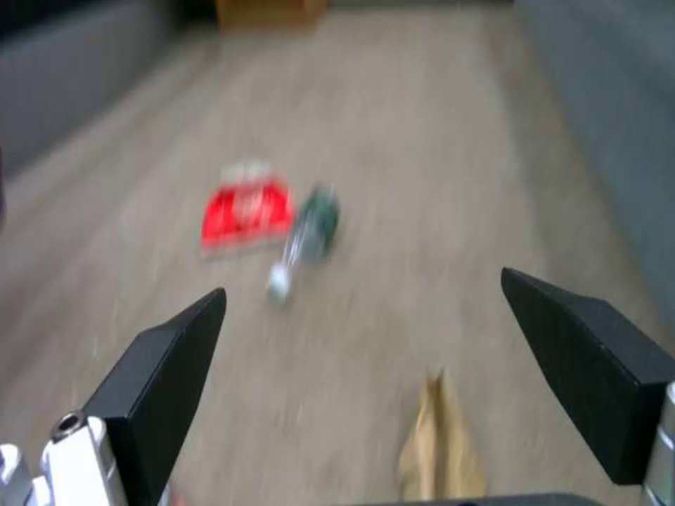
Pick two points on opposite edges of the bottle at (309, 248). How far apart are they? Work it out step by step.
Actual span ≈ 5.8 cm
Opposite edges: (288, 238), (323, 255)
Span in the image = sqrt((323 - 288)^2 + (255 - 238)^2) = 39 px
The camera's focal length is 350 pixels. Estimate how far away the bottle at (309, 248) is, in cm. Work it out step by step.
Distance = focal length * actual span / span in the image = 350 * 5.8 / 39 = 52.1 cm
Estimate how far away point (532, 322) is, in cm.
11.1
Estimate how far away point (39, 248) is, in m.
0.64
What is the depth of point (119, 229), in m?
0.65
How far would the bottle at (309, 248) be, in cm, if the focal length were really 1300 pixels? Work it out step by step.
Distance = focal length * actual span / span in the image = 1300 * 5.8 / 39 = 193.3 cm
